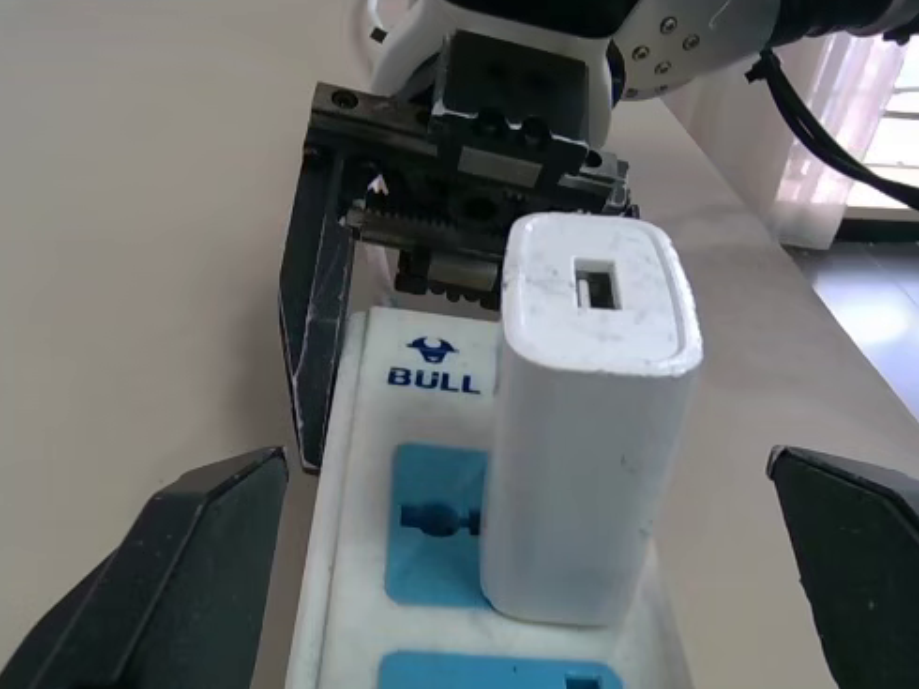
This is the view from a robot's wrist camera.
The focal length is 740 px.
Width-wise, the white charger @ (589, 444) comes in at 0.022 meters.
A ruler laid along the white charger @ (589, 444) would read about 0.059 meters.
